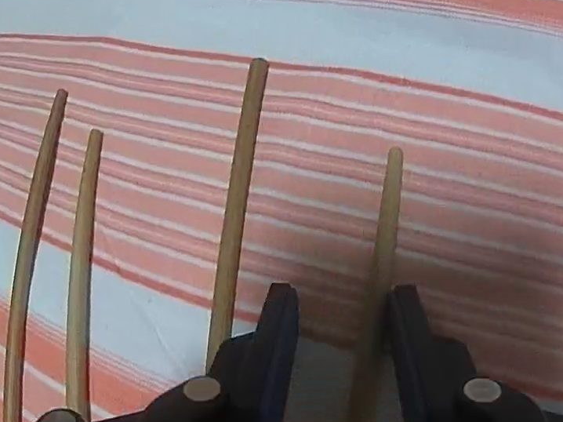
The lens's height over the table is 0.132 m.
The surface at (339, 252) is 0.000 m above the table.
